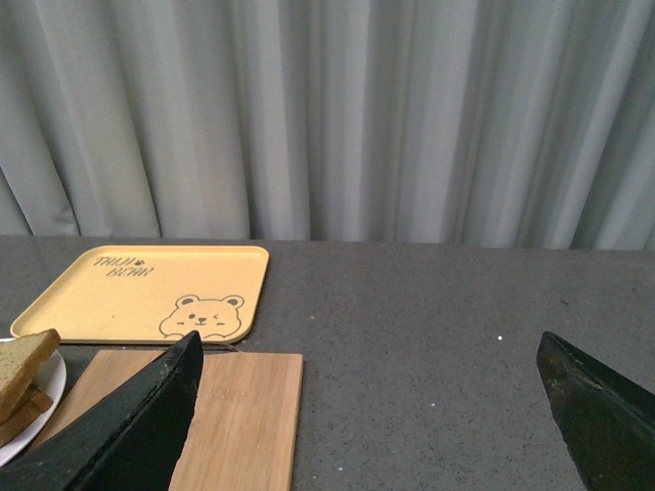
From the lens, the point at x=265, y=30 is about 0.566 meters away.
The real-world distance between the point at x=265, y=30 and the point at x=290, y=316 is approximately 0.400 meters.
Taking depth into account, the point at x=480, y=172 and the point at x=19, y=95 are 0.744 meters apart.
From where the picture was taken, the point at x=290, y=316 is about 0.550 meters away.
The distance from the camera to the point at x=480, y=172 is 0.701 meters.
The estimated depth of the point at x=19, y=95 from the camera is 0.616 meters.
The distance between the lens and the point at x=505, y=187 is 0.683 meters.
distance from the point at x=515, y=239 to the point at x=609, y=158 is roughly 0.195 meters
